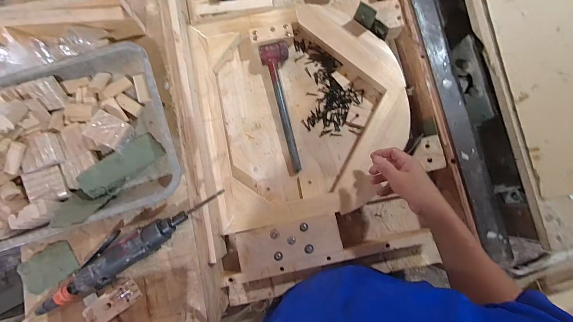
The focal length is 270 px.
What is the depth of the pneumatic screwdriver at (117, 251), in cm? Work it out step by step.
Opposite edges: (46, 313), (223, 189)
Real span across the line of sight ≈ 36.8 cm
Span in the image = sqrt((223 - 46)^2 + (313 - 189)^2) = 216 px
Depth = focal length * real span / span in the image = 270 * 36.8 / 216 = 46.0 cm
